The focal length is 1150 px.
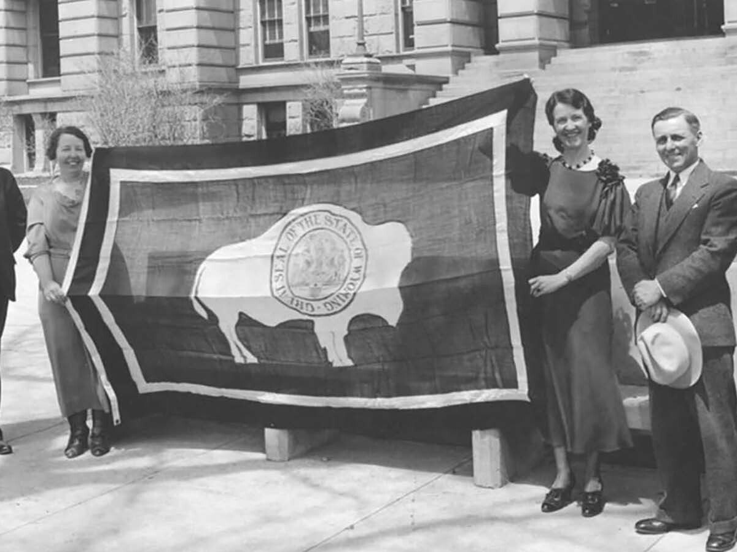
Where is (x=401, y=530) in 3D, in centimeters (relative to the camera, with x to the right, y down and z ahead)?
(17, 131, 593)

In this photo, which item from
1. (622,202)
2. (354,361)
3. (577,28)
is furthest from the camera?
(577,28)

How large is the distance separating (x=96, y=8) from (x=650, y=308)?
33441 millimetres

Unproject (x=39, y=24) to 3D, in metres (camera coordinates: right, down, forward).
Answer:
(-11.37, -8.72, 39.98)

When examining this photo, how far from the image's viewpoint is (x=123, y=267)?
303 inches

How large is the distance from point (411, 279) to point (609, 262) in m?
1.15

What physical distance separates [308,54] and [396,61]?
4.00 m

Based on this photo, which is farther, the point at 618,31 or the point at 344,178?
the point at 618,31

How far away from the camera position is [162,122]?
30.5 meters

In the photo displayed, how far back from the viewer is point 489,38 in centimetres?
3020

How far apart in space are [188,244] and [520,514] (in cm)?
290

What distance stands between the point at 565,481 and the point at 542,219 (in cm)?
141

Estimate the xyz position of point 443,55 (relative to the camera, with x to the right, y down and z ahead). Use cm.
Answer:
(184, -543, 2827)

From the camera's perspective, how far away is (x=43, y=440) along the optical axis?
26.7ft

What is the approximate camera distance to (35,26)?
131ft

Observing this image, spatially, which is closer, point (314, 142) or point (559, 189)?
point (559, 189)

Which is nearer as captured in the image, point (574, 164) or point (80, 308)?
point (574, 164)

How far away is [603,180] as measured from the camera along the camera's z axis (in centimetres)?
591

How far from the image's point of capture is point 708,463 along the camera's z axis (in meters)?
5.50

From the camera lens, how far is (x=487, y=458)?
21.4 ft

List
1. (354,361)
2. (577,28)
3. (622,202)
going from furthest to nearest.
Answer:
(577,28), (354,361), (622,202)

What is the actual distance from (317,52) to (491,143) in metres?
27.6

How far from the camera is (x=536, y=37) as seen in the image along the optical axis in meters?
26.6
